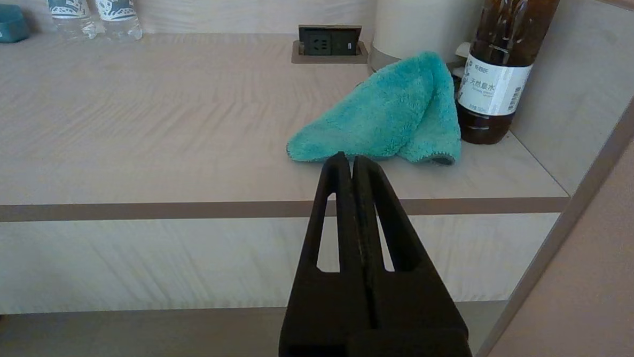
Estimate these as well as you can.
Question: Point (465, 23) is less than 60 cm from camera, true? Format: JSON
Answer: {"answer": true}

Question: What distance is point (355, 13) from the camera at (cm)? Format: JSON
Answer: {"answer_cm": 69.4}

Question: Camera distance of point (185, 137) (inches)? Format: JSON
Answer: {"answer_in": 16.0}

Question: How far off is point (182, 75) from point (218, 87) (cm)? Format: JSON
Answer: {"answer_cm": 8.4}

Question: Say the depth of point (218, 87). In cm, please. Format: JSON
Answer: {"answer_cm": 51.4}

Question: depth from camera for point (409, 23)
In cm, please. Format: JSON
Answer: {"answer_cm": 43.5}

